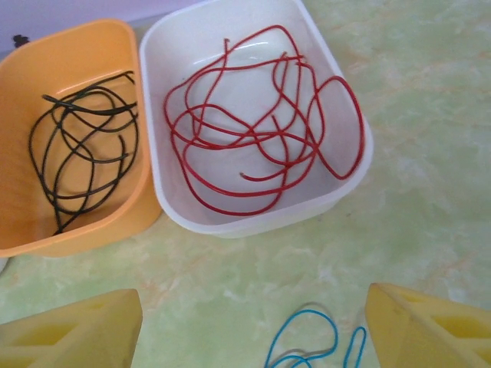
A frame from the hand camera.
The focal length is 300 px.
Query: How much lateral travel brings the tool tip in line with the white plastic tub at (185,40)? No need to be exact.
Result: left 70 millimetres
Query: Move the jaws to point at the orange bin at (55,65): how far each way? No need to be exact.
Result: left 226 millimetres and up 54 millimetres
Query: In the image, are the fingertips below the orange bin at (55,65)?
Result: yes
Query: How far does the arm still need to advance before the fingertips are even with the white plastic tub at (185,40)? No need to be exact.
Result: about 292 millimetres
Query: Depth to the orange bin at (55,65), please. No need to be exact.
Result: about 345 millimetres
